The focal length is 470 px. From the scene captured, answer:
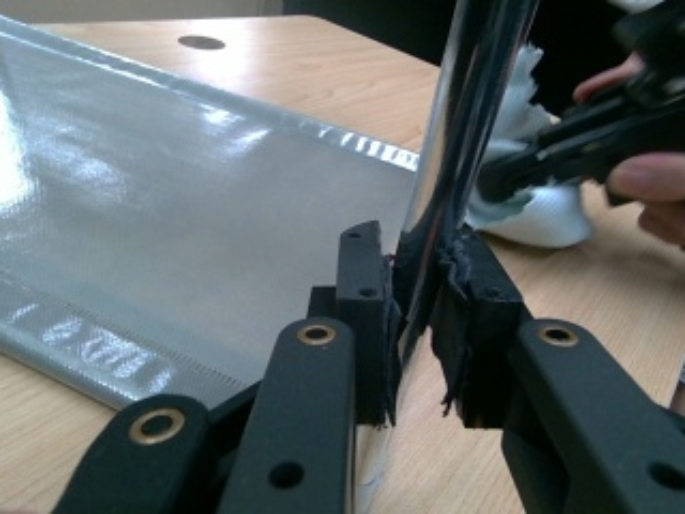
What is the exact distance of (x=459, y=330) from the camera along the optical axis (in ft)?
0.27

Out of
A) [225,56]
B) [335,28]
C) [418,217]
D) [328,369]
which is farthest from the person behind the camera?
[335,28]

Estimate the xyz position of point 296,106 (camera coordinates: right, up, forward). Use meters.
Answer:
(-0.040, 0.133, 0.410)

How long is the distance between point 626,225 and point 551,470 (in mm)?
333

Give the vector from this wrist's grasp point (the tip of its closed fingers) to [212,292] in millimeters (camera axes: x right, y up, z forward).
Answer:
(-74, -9, 105)

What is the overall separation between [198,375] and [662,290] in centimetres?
27.4

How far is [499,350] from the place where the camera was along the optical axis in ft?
0.26

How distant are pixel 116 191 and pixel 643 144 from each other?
28.2 centimetres

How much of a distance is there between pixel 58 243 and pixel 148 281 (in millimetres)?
51

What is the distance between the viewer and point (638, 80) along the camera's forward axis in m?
0.24

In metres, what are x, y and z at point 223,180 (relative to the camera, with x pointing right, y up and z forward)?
(-0.074, 0.048, 0.294)

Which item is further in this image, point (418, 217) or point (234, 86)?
point (234, 86)

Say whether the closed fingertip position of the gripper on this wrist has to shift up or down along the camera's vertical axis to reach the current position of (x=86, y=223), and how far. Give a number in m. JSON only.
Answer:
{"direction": "up", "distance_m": 0.024}

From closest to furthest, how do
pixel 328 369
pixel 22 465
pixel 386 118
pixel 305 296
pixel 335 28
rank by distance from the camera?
pixel 328 369 → pixel 22 465 → pixel 305 296 → pixel 386 118 → pixel 335 28

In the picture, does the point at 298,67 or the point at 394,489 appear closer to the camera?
the point at 394,489

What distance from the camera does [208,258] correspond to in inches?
9.28

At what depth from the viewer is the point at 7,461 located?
0.15 m

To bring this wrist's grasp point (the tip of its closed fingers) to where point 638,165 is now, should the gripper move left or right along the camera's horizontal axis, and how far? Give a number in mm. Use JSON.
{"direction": "right", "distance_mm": 133}

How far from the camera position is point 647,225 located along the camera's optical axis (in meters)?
0.28

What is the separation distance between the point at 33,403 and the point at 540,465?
167mm

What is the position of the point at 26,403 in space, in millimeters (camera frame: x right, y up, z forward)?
(-108, -50, 163)

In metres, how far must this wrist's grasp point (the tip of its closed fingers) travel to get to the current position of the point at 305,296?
0.12

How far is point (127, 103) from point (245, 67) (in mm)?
148

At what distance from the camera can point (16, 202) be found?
246 millimetres

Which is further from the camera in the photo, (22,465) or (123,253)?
(123,253)

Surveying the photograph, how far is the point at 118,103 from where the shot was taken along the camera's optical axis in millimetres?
355

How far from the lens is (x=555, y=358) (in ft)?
0.22
